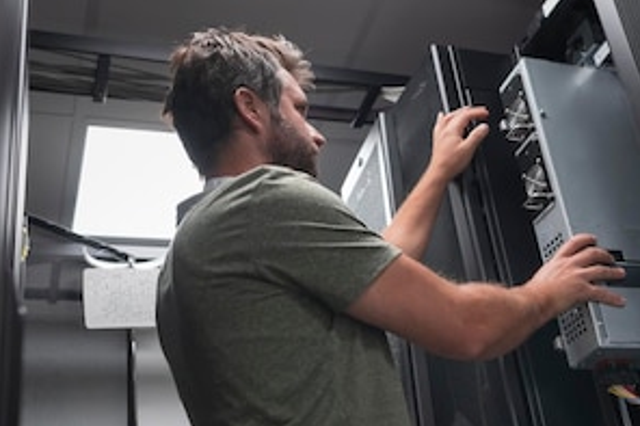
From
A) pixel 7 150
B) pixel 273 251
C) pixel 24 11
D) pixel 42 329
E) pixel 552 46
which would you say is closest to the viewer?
pixel 7 150

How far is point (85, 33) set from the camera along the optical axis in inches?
103

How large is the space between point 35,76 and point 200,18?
54 centimetres

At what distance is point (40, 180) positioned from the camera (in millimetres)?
3214

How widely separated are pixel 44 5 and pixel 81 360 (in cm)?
125

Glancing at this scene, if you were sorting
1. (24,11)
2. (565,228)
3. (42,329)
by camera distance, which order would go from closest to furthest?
(24,11), (565,228), (42,329)

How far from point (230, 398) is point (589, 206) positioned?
63 centimetres

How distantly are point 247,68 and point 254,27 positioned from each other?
1.34 m

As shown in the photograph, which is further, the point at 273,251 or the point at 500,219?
the point at 500,219

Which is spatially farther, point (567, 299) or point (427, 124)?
point (427, 124)

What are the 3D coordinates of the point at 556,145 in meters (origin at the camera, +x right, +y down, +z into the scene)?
(0.36, -0.10, 1.28)

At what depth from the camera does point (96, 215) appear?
3515 mm

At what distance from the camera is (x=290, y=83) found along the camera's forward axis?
137 cm

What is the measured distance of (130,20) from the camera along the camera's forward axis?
8.41 feet

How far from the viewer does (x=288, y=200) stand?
38.0 inches

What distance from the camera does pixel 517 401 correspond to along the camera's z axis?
1264 millimetres

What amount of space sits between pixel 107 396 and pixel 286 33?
130 centimetres

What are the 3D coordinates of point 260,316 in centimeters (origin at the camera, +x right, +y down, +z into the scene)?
(-7, 11, 93)

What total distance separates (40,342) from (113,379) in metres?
0.28

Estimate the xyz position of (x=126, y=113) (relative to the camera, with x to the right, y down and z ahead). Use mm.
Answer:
(-658, -337, 2911)

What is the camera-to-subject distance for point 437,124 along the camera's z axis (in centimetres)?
148

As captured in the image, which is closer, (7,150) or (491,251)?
(7,150)

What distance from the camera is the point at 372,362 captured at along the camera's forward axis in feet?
3.04
